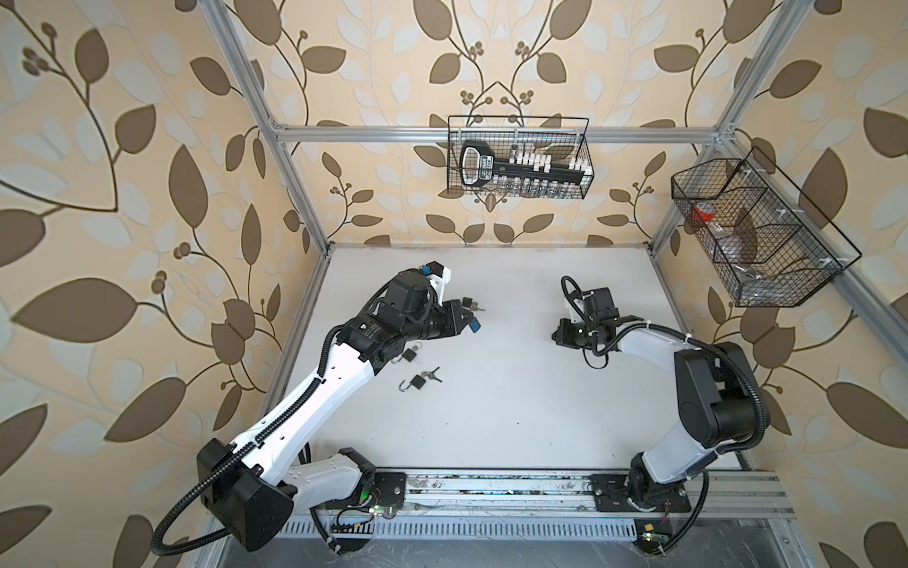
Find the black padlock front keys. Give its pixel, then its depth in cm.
(418, 381), 91.5 cm
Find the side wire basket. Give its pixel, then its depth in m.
(765, 257), 0.759 m
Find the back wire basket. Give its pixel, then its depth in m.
(488, 157), 0.840 m
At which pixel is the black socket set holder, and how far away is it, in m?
(479, 164), 0.858 m
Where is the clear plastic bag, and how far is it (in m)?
(756, 288), 0.648 m
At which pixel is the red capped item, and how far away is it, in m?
(702, 210), 0.892 m
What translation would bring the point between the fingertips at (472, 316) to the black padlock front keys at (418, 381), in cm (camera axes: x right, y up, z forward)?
-13.9, -18.9, 18.0
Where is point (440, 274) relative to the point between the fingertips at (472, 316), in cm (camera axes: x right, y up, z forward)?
-6.3, 8.8, -5.5
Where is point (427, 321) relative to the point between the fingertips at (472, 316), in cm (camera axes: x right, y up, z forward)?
-8.0, 0.4, -12.2
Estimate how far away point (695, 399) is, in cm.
47.9
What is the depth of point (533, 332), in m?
0.99
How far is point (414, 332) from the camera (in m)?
0.59
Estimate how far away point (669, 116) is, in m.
0.92
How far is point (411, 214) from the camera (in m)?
1.17
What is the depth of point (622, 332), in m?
0.65
